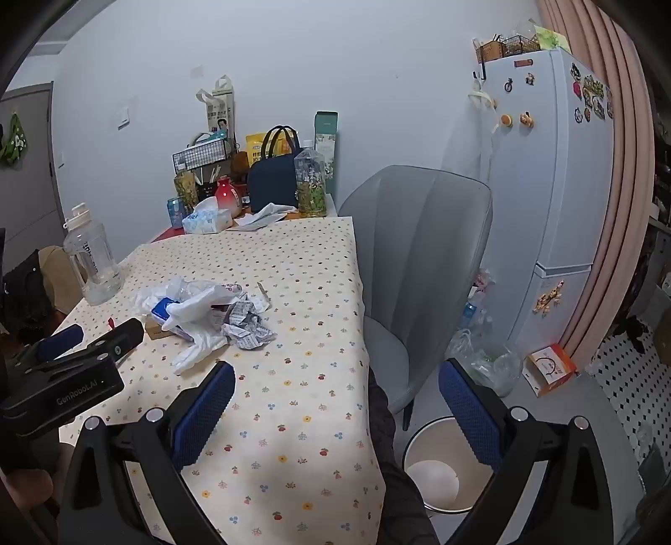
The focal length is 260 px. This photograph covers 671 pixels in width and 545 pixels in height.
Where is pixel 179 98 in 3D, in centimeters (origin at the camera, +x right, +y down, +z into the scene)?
(-73.4, -88.9, 79.7)

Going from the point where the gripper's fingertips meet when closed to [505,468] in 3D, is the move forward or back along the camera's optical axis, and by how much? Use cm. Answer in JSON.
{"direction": "back", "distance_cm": 8.7}

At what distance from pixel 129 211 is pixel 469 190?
5.122 feet

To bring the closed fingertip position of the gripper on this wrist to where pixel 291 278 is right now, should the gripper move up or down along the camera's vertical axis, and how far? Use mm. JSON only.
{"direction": "up", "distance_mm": 53}

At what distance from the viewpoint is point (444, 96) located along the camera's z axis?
86.4 cm

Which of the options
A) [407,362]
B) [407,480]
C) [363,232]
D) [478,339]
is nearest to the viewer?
[407,480]

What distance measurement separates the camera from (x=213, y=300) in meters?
0.261

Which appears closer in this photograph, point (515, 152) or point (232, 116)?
point (515, 152)

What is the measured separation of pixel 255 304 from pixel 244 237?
1.048ft

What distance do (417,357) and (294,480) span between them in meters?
0.477

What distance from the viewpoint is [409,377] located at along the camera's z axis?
1.958ft

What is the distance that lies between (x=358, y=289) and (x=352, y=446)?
28.1 centimetres

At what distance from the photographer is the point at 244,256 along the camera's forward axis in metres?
0.536

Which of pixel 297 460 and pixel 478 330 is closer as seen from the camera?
pixel 297 460

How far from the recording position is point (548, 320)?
876 mm

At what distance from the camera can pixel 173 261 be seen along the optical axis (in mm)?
548

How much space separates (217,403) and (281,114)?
3.797 feet

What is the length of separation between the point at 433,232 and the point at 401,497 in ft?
1.780

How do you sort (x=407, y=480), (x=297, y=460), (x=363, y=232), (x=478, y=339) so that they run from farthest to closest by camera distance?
(x=478, y=339) → (x=363, y=232) → (x=407, y=480) → (x=297, y=460)

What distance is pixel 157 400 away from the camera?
229 millimetres

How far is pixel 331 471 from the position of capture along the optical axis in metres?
0.176

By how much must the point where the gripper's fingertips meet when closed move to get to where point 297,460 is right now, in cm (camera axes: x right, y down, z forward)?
(-3.4, 11.4, 5.6)

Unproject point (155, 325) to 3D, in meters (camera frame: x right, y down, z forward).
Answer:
(-0.263, 0.055, 0.307)

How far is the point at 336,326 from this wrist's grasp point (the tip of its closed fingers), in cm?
20.8

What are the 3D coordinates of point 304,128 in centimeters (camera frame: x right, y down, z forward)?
(-13.3, -68.4, 95.3)

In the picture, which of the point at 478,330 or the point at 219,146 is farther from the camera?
the point at 478,330

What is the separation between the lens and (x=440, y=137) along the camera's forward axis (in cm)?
97.7
